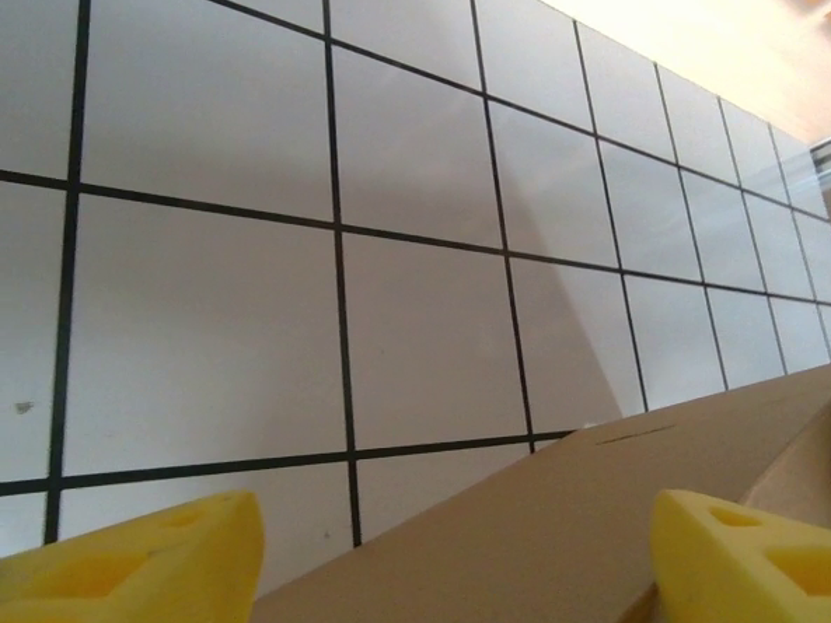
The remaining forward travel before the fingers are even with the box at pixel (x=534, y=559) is 1.4 cm.
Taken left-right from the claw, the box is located 1.7 cm right.
